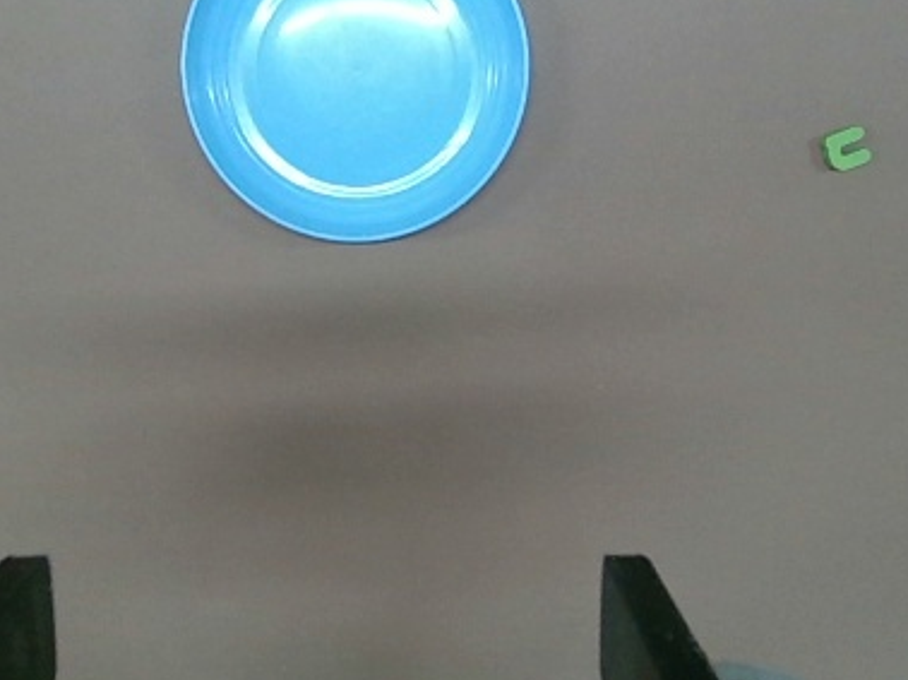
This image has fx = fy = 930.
gap fingertips the blue plate near (354,68) = 41.3 centimetres
